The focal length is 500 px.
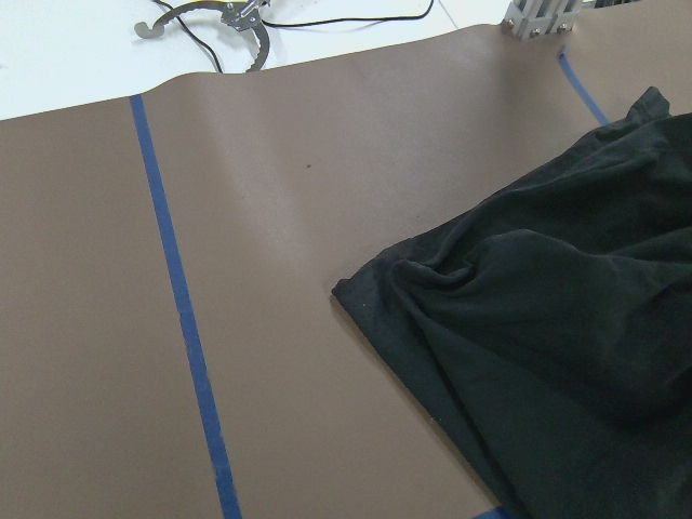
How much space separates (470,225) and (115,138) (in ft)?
0.972

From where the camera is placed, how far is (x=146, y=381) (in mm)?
327

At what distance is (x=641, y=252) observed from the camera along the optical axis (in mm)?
370

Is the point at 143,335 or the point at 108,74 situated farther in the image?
the point at 108,74

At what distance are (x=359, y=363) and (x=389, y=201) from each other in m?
0.137

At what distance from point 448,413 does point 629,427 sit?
4.76 inches

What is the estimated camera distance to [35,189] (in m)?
0.385

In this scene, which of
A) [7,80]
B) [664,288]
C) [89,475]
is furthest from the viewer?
[7,80]

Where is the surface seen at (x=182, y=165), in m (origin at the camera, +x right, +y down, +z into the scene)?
(-0.132, -0.078, 0.405)

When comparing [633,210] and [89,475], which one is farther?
[633,210]

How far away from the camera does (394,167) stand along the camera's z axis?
422 mm

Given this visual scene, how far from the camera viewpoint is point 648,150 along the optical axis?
0.426m

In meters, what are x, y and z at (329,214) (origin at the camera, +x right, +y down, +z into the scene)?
(-0.014, -0.038, 0.396)

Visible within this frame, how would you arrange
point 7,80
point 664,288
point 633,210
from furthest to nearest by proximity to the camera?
1. point 7,80
2. point 633,210
3. point 664,288

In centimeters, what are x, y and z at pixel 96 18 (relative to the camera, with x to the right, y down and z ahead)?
(-31.2, -30.4, 62.5)

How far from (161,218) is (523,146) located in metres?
0.311

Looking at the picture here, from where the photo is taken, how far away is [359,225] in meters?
0.394

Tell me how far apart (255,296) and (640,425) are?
0.273 metres

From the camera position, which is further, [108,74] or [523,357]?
[108,74]

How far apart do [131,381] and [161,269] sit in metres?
0.081

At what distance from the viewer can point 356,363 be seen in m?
0.343

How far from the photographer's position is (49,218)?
37.5cm

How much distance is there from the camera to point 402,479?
0.310m
